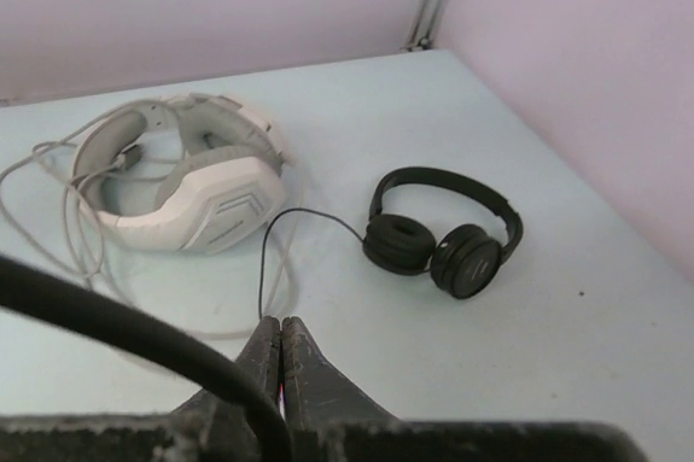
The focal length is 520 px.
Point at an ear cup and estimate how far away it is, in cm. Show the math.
Position in the image: (400, 240)
Edges: (366, 233), (430, 255)
Size in pixels = sqrt((430 - 366)^2 + (255 - 233)^2) = 68 px
True size: about 6.3 cm
Depth = focal length * true size / size in pixels = 520 * 6.3 / 68 = 48.2 cm
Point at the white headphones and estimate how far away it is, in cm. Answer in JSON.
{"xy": [222, 189], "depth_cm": 43.6}
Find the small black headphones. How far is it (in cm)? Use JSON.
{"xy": [467, 258], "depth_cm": 46.7}
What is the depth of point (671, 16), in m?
0.526
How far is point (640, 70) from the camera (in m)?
0.567
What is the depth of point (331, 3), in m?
0.756
